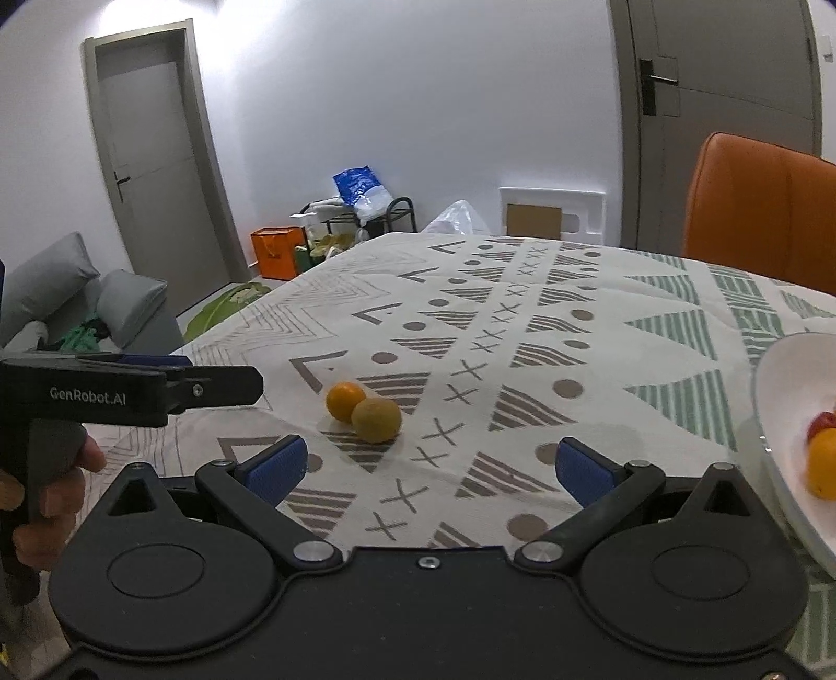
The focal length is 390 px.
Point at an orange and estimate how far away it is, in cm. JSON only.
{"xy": [340, 400], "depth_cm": 22.9}
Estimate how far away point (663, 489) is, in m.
0.08
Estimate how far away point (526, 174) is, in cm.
153.0
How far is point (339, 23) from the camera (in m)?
1.45
